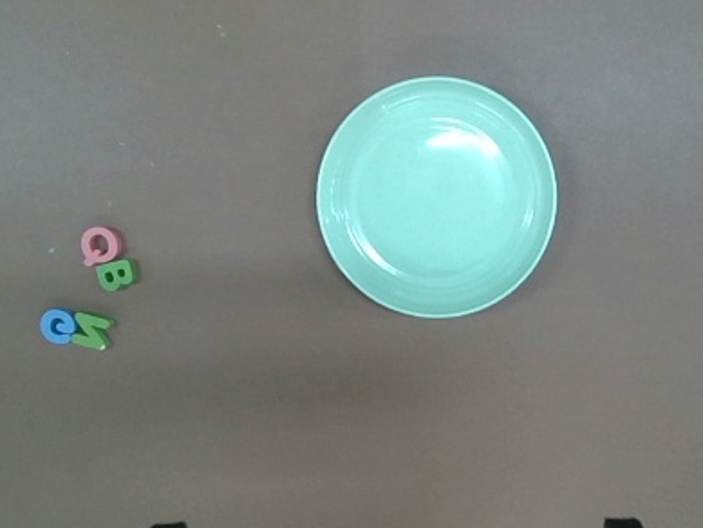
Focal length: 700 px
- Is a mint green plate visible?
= Yep
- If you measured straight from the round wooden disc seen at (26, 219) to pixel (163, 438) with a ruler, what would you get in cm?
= Not in frame
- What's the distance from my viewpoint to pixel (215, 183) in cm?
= 62.8
